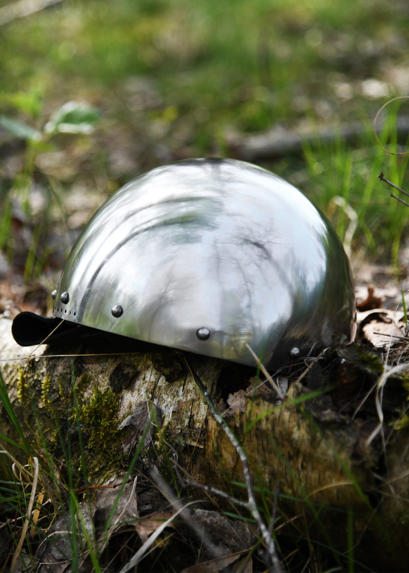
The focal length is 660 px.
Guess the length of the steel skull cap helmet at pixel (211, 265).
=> ~20.6 cm
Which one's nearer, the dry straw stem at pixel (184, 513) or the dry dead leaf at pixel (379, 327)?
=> the dry straw stem
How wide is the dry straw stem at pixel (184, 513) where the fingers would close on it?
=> ~0.5 cm
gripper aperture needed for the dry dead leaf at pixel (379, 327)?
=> ~4.1 cm
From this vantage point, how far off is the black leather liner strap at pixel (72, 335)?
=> ~52.6 cm
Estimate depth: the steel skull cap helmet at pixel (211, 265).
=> ~46.8 cm
